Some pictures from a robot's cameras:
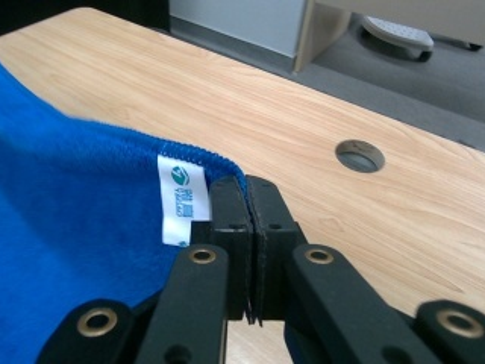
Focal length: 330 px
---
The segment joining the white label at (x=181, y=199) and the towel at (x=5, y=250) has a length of 18.7 cm.
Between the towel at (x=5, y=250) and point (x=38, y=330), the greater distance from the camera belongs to the towel at (x=5, y=250).
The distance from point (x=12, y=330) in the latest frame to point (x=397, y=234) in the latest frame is 30.0 cm.
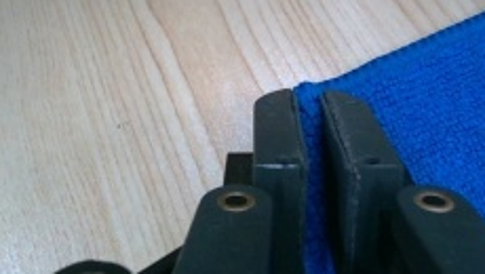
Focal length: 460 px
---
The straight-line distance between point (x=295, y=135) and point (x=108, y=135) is 6.0 cm.
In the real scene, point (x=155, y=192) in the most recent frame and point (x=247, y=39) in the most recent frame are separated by 5.1 cm, point to point.
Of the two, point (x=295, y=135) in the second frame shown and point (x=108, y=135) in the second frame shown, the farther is point (x=108, y=135) in the second frame shown.
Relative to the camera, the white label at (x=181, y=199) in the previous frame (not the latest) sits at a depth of 14.6 cm.
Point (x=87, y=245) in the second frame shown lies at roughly 11.3 cm from the camera.
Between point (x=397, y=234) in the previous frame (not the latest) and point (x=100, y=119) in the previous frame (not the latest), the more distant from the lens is point (x=100, y=119) in the previous frame (not the latest).
